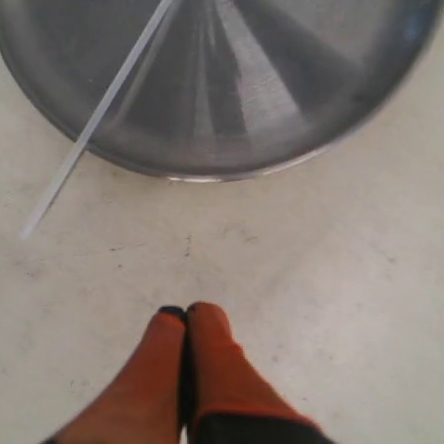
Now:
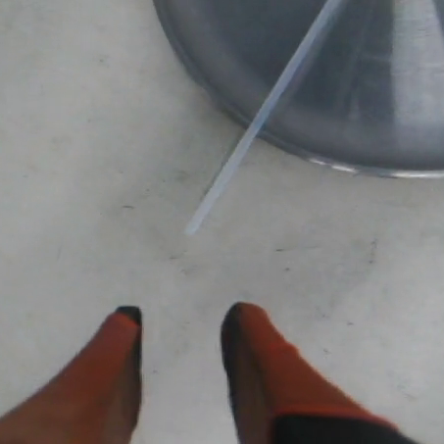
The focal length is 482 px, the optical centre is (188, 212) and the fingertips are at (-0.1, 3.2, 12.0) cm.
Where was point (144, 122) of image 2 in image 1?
out of view
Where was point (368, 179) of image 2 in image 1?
[184, 185]
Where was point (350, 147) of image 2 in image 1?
[166, 158]
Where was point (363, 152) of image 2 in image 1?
[176, 161]
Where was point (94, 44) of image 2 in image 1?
out of view
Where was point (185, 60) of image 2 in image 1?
[21, 82]
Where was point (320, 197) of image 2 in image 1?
[145, 202]
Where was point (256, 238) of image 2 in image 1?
[92, 240]
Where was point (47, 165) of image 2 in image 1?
out of view
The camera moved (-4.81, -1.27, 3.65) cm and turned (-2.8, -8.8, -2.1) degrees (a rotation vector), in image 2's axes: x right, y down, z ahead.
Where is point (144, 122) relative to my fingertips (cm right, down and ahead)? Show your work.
Match in image 1: out of view, so can't triangulate
Depth ≈ 27.4 cm
Right of the camera = (x - centre x) · depth / focal length = (144 - 188) · 27.4 / 482 = -2.5 cm
Down from the camera = (y - centre y) · depth / focal length = (122 - 212) · 27.4 / 482 = -5.1 cm
From the fingertips = (right, down, depth) - fingertips = (-2.5, -5.1, 27.4) - (-0.1, 3.2, 12.0) = (-2.4, -8.3, 15.4) cm
Between the fingers? no
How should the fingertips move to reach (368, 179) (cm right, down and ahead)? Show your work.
Match in image 1: (184, 185)
Lens distortion: small
With the camera's turn undone = (184, 185) rotated by (2.8, 8.8, 2.1) degrees = (260, 162)
Shift in x = 260 - 368 = -108 px
Pixels from centre = 260 - 188 = 72 px
Depth = (focal length · move right - pixels from centre · move ahead) / shift = (482 · (-4.81) - 72 · 3.65) / (-108) = (-2318.42 - 262.8) / (-108) = -2581.22 / (-108) = 23.9 cm
Right of the camera = (x - centre x) · depth / focal length = (368 - 188) · 23.9 / 482 = 8.9 cm
Down from the camera = (y - centre y) · depth / focal length = (179 - 212) · 23.9 / 482 = -1.6 cm
From the fingertips = (right, down, depth) - fingertips = (8.9, -1.6, 23.9) - (-0.1, 3.2, 12.0) = (9.0, -4.8, 11.9) cm
Between the fingers? no
